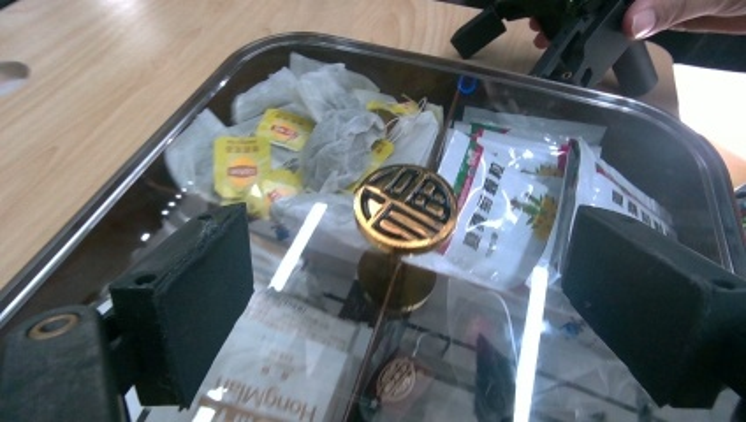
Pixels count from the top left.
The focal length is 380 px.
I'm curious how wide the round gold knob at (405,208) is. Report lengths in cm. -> about 3.2 cm
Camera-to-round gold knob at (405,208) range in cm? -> about 12.0 cm
